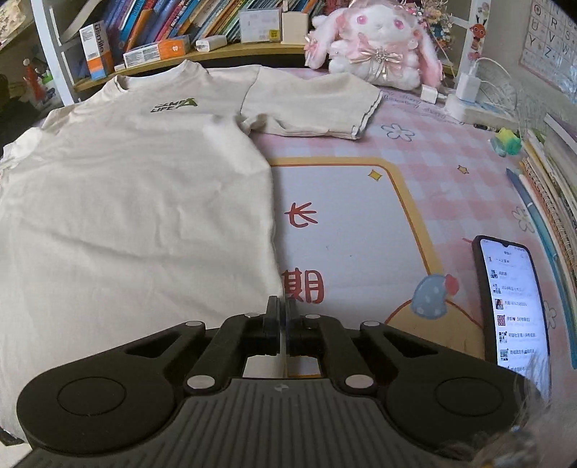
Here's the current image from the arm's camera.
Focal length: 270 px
Depth difference? the spot at pixel 503,171 vs. the spot at pixel 410,403. Use cm. Digits only.
21
In this picture, how far from the camera is the spot at pixel 368,170? Use cm. Digits only.
25
Is it the spot at pixel 441,98 or the spot at pixel 266,203 that's closer to the camera?
spot at pixel 266,203
How far back from the lens is the spot at pixel 424,148? Use cm. Digits only.
27
How far into the scene is the spot at pixel 78,91, counting from the camera? Use cm. Digits only.
44
